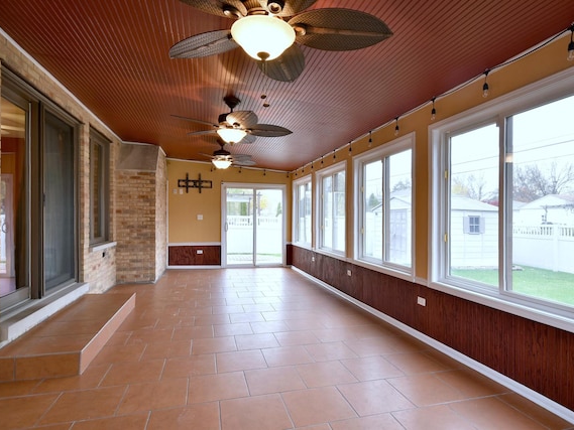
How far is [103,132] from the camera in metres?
5.35

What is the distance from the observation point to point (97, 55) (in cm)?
288

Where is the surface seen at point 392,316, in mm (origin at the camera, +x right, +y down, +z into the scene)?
(1308, 1253, 4148)

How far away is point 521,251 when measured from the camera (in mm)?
2636

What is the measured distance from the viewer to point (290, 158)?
7260mm

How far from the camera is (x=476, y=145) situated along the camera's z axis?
3.11m

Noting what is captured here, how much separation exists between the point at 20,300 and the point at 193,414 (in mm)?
2172

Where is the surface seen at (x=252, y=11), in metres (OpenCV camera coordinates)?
(-0.16, -0.99, 1.67)

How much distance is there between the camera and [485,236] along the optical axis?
3004mm

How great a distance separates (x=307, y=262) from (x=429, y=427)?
5.54m

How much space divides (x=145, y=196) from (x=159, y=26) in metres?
4.55

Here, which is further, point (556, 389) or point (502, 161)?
point (502, 161)

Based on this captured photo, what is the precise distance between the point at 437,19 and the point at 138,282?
623 centimetres

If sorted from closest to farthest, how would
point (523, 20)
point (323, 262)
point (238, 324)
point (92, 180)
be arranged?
1. point (523, 20)
2. point (238, 324)
3. point (92, 180)
4. point (323, 262)

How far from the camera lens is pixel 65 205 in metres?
4.17

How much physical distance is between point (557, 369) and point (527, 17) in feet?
7.52

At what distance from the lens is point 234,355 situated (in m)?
3.20

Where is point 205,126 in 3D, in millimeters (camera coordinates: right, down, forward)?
(-1186, -1298, 5033)

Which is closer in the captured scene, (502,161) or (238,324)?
(502,161)

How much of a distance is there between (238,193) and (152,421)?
685cm

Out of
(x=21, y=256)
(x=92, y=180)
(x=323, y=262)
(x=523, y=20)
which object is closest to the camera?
(x=523, y=20)

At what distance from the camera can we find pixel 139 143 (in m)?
6.56
